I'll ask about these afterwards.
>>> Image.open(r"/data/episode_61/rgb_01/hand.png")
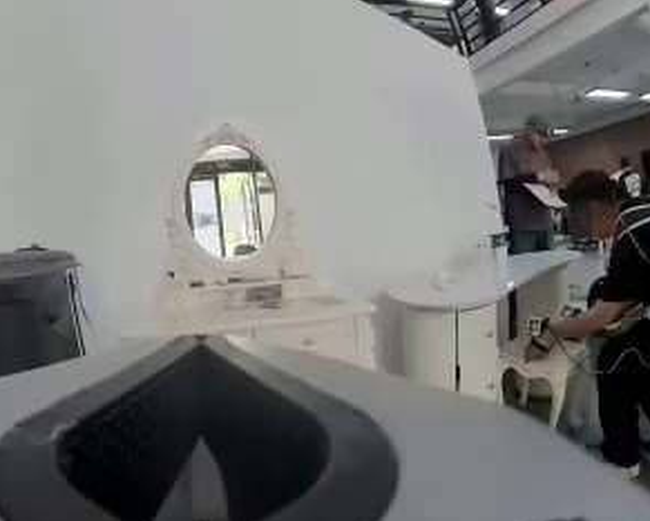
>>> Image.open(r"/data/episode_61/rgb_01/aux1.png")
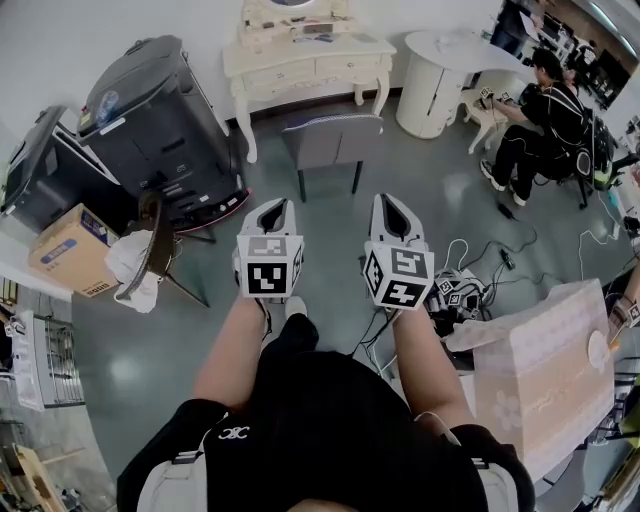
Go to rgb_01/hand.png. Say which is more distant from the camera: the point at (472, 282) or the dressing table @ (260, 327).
point at (472, 282)

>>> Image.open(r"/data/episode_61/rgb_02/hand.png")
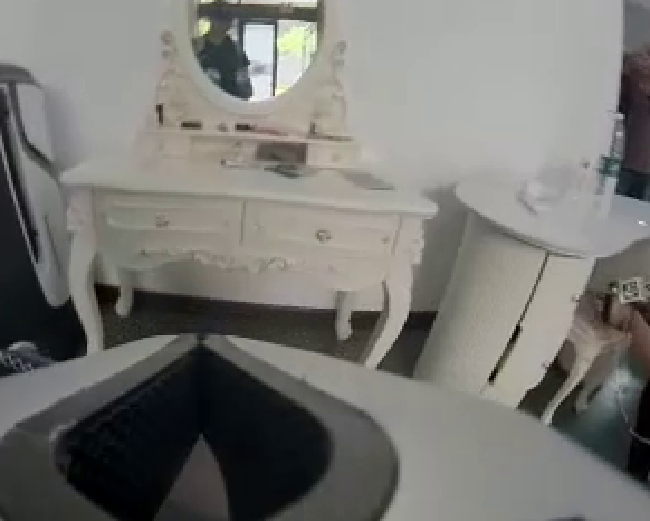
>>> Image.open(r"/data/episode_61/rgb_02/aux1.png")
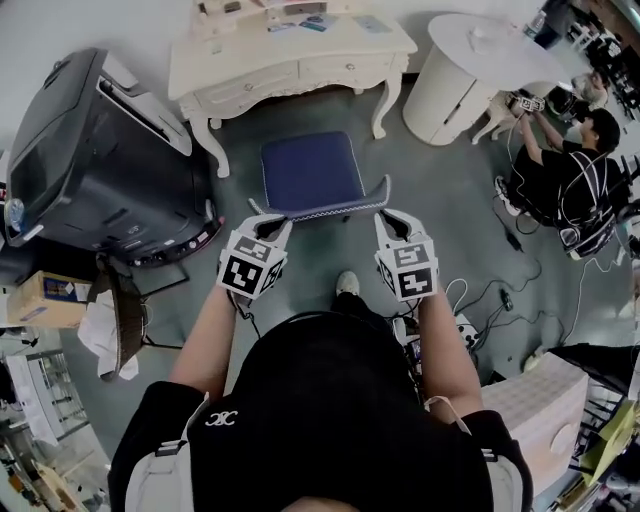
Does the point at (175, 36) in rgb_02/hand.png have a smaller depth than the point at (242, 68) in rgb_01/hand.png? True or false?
True.

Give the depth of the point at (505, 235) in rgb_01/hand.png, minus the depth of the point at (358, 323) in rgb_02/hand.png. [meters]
0.32

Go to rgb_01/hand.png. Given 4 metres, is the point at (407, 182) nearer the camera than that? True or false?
True.

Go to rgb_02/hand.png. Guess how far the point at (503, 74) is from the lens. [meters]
1.19

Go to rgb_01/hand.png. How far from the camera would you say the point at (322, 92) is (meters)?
1.71

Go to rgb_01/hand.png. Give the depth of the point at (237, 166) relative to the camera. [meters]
1.57

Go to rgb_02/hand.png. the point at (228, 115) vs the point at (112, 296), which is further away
point at (112, 296)

